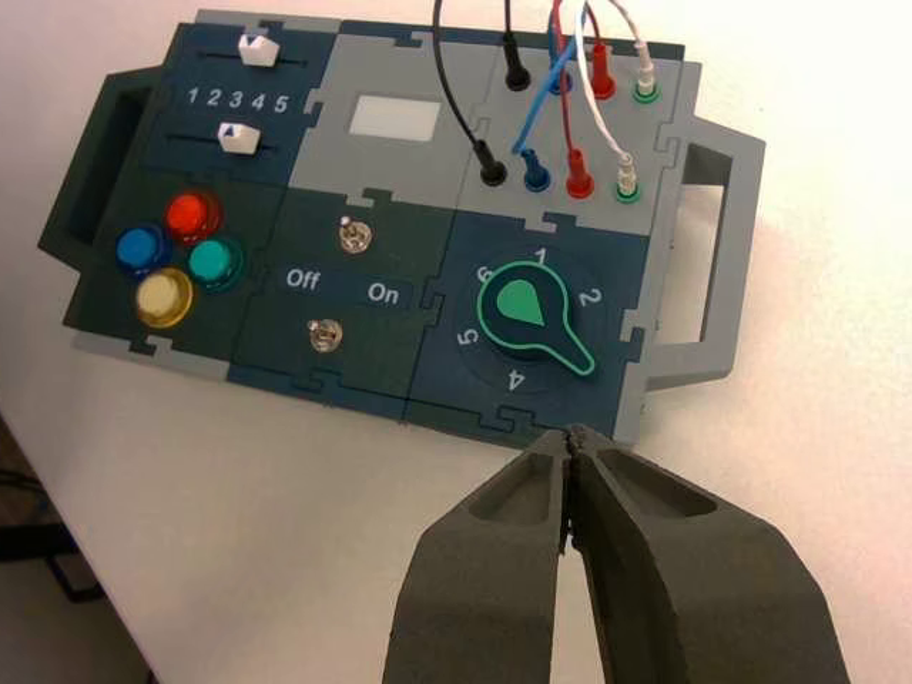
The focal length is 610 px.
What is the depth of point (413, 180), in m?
0.319
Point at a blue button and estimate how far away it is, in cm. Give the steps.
Location: (144, 250)
Opposite edges: (119, 260), (165, 237)
Span in pixels = sqrt((165 - 119)^2 + (260 - 237)^2) = 51 px
True span: about 2.7 cm
Distance = focal length * true span / span in pixels = 610 * 2.7 / 51 = 32.3 cm
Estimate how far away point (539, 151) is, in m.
0.309
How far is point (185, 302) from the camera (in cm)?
32.3
